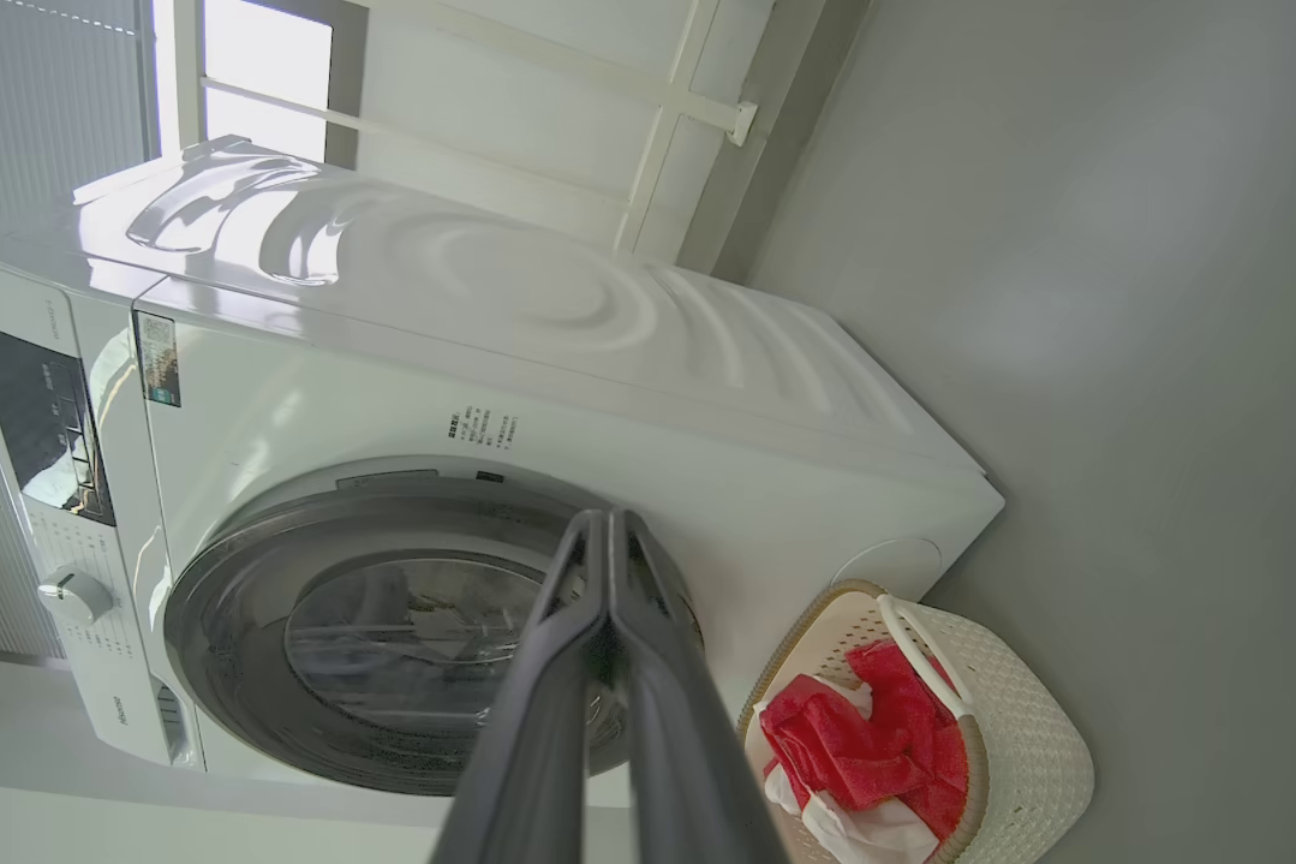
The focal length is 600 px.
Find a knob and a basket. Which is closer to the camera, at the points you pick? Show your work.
Knob: pixel (75, 596), depth ≈ 48.8 cm
Basket: pixel (1023, 733), depth ≈ 38.2 cm
Compare the depths: 38.2 < 48.8
Closer: basket
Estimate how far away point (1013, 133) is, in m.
0.578
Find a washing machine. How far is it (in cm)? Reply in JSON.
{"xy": [565, 350], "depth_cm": 48.2}
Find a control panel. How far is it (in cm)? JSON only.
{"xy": [48, 422], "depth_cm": 40.9}
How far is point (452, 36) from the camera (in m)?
1.044
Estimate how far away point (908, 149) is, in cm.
74.1
